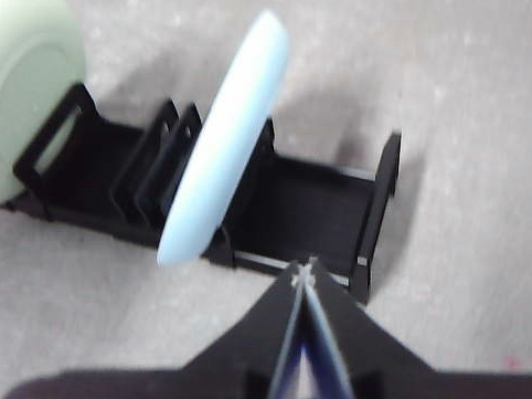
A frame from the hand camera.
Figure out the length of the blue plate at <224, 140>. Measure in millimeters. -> 174mm.
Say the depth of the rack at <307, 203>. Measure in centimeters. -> 45.0cm.
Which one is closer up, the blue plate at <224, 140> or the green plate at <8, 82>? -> The blue plate.
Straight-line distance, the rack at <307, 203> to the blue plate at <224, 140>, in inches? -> 7.1in.
